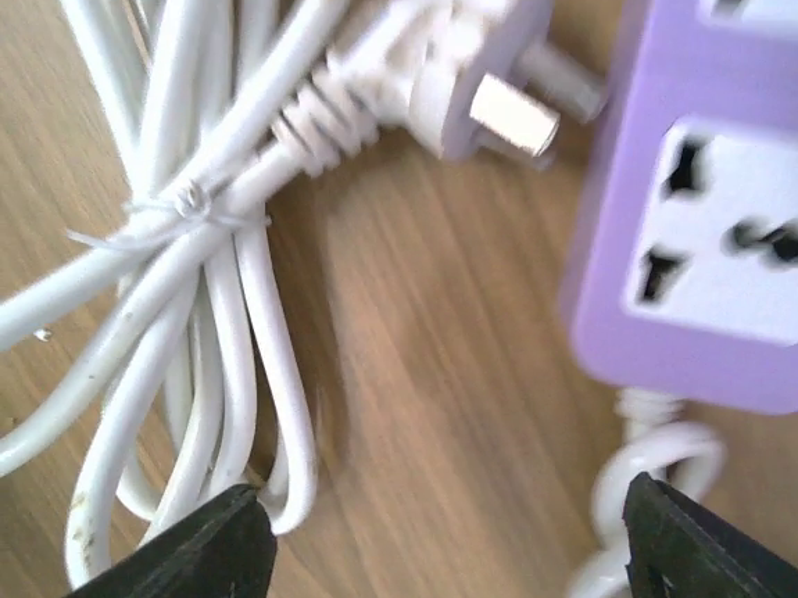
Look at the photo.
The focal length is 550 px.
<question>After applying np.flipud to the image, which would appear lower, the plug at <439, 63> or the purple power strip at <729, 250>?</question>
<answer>The plug</answer>
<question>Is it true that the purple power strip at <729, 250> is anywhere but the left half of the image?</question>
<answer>Yes</answer>
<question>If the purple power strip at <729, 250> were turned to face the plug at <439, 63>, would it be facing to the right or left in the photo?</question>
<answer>Left</answer>
